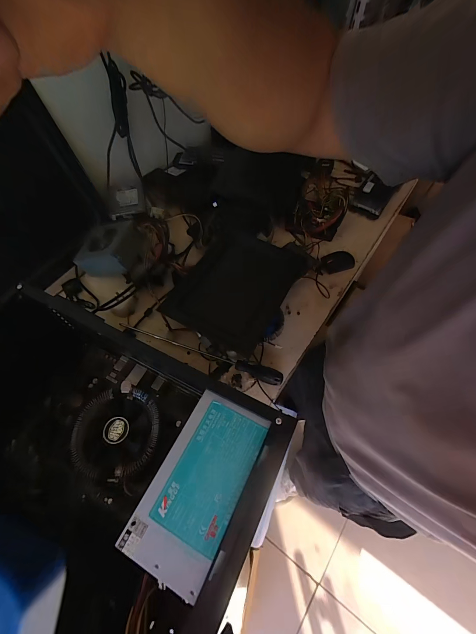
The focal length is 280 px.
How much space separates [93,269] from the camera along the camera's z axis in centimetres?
67.9

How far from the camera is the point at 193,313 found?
603 millimetres

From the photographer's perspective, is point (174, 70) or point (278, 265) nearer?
point (174, 70)

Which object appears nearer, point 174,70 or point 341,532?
point 174,70

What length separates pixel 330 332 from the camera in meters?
0.53

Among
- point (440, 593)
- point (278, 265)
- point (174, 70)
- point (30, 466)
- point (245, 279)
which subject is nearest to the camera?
point (174, 70)

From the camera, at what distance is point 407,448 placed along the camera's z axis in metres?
0.25

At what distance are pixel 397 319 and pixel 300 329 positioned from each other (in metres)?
0.40

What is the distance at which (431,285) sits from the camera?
0.22 m

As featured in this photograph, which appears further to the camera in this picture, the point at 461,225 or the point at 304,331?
the point at 304,331

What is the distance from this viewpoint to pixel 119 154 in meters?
0.73

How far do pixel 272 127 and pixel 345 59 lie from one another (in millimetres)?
67

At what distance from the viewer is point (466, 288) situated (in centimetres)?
19.4

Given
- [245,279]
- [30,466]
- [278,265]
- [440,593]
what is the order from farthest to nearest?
[440,593] > [278,265] > [245,279] > [30,466]

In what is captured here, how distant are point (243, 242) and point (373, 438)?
54.5 centimetres

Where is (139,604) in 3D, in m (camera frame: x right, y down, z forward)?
(-0.069, 0.201, 0.193)

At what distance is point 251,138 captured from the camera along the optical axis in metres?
0.23

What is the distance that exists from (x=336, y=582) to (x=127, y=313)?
119.1 cm

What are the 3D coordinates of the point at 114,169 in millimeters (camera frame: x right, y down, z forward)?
(-326, -390, 728)

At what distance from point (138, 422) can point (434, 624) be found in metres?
1.34

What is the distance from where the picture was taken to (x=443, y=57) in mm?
182

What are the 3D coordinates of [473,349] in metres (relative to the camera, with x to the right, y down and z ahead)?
(0.165, 0.023, 0.192)

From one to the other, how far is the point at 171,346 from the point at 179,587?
1.518 feet
